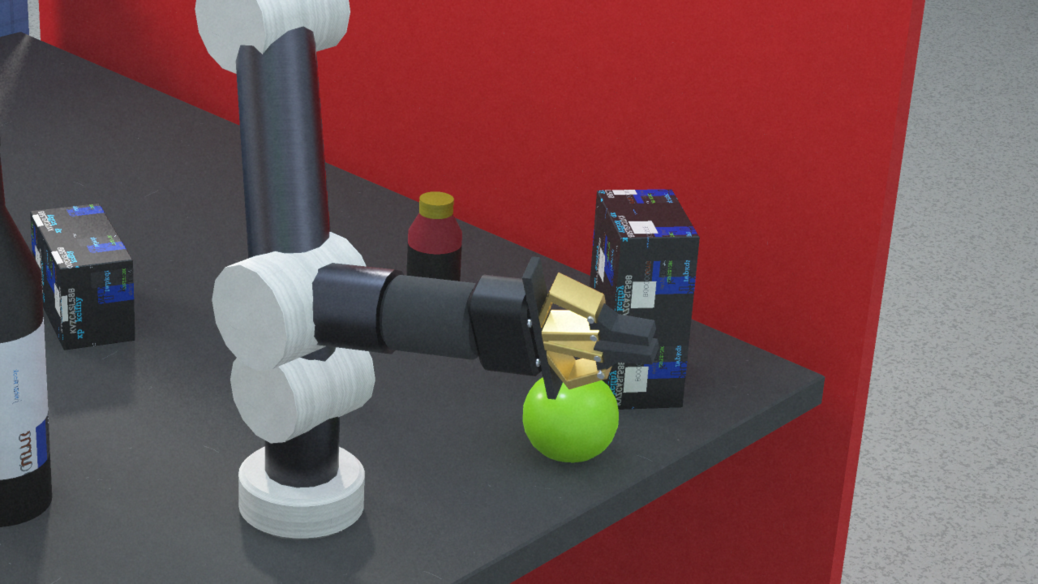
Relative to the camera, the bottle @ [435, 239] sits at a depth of 1.85 m.
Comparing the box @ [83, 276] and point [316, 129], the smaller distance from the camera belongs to point [316, 129].
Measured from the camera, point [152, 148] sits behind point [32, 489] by 0.65 m.
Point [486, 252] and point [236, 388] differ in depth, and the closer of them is point [236, 388].
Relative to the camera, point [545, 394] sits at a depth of 1.64 m.
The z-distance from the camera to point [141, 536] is 1.54 m.
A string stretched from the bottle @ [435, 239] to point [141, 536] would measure 0.43 m.
